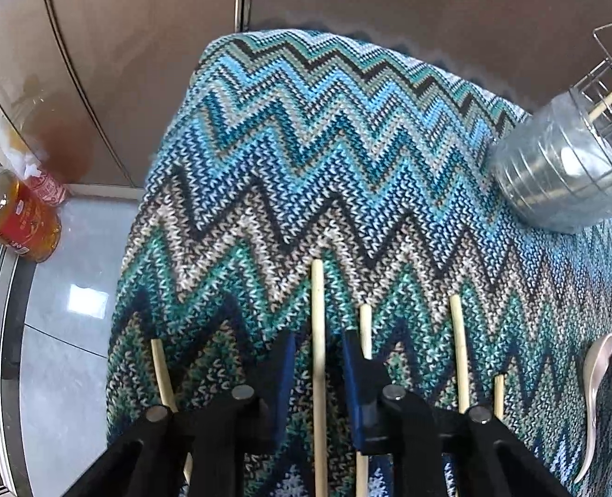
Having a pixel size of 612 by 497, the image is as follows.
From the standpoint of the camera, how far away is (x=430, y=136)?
17.6 cm

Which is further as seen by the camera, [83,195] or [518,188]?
[83,195]

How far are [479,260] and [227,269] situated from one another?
140mm

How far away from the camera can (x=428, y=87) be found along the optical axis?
200 millimetres

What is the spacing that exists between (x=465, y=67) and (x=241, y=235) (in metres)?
0.284

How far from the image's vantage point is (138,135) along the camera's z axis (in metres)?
0.376

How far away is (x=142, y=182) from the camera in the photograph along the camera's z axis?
51.2cm

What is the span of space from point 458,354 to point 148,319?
5.91 inches

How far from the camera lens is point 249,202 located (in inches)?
5.25

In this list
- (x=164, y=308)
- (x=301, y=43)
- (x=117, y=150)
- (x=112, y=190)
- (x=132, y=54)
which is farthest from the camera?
(x=112, y=190)

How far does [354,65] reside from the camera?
0.193 metres

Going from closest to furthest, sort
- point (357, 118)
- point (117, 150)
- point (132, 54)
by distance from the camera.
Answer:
point (357, 118) < point (132, 54) < point (117, 150)

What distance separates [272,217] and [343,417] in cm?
9.8

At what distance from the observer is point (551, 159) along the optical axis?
0.394ft

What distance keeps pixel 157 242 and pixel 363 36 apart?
0.845 feet

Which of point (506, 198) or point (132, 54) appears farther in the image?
point (132, 54)

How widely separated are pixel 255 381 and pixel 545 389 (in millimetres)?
193

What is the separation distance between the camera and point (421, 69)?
209mm

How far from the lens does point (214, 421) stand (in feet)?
0.204

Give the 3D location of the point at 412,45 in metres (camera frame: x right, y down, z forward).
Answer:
(0.102, -0.204, 0.216)

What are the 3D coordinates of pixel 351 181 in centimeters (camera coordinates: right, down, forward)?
(2.4, -3.6, 15.0)

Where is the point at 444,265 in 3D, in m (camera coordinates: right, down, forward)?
(0.076, 0.009, 0.142)

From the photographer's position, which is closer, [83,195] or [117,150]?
[117,150]
